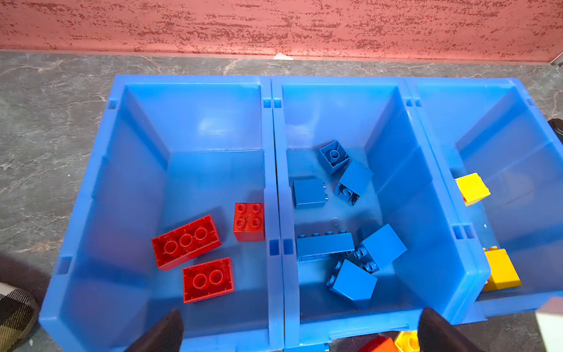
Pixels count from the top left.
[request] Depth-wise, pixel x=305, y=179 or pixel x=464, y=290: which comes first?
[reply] pixel x=464, y=290
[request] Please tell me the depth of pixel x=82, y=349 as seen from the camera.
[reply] 17.4 centimeters
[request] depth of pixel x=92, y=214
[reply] 19.3 centimeters
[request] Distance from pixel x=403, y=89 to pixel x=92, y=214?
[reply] 30.8 centimeters
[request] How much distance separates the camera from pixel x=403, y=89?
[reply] 25.6 centimeters
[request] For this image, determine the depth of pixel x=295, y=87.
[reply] 25.8 centimeters
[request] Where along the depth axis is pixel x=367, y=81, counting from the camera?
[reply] 26.1 centimeters
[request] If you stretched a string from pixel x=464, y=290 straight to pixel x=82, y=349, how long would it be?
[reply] 28.9 centimeters
